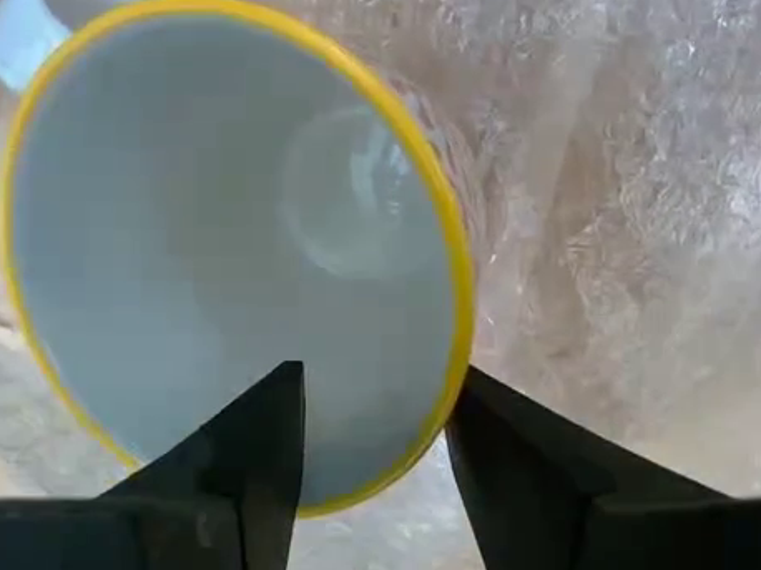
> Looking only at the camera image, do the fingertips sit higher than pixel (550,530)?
Yes.
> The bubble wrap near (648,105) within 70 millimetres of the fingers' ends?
No.
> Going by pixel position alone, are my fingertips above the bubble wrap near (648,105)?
No.
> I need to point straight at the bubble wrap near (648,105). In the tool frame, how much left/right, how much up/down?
82 millimetres to the right / 54 millimetres up.
